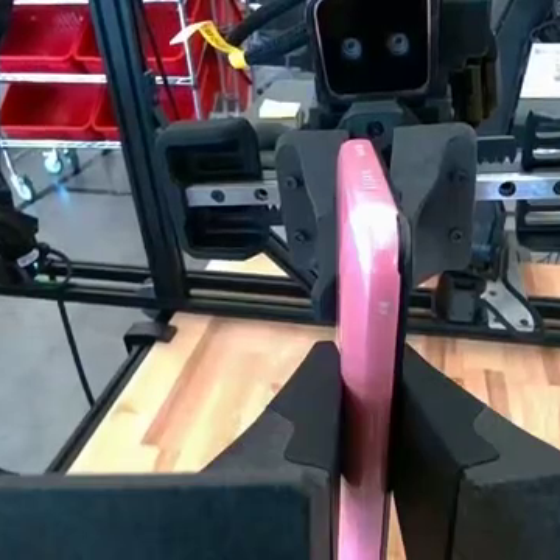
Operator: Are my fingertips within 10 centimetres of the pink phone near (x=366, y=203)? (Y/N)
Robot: Y.
